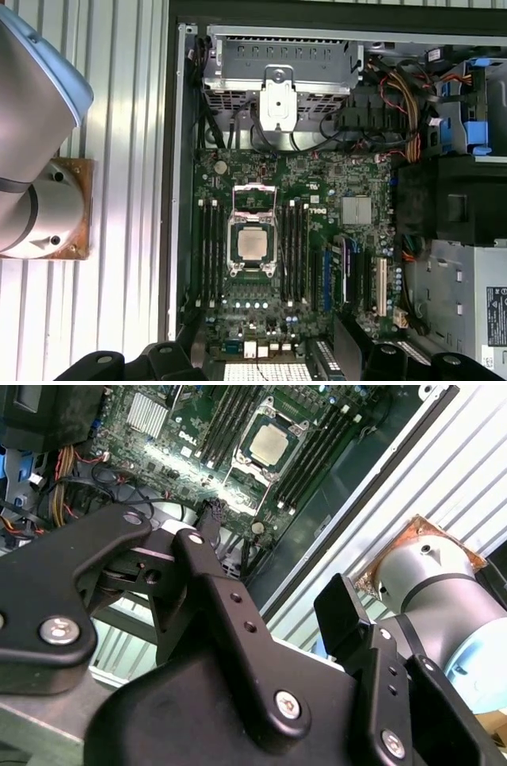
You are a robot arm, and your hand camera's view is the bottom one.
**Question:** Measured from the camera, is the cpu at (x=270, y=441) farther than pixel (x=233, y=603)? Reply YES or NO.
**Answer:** YES

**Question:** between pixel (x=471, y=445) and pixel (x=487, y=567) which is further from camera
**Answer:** Pixel (x=487, y=567)

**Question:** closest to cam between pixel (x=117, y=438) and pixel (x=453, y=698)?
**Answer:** Pixel (x=453, y=698)

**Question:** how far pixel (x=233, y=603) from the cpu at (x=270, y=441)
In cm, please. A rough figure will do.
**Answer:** 39 cm

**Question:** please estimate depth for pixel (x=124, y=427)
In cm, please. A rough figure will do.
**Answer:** 43 cm

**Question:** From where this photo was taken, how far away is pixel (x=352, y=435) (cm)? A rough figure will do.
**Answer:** 42 cm

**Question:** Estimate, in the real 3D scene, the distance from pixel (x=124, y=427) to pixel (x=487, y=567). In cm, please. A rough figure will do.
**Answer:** 62 cm

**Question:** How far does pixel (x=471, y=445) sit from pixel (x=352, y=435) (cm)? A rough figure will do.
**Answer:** 18 cm

